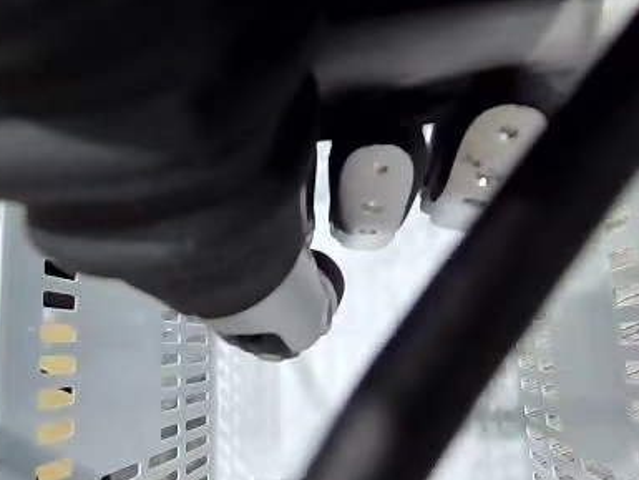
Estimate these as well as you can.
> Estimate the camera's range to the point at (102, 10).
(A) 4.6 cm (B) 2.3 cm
A
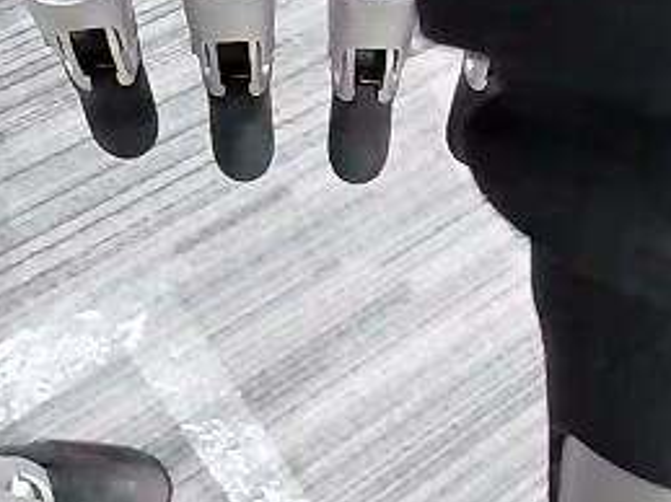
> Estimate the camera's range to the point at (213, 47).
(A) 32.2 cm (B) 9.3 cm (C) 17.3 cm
C
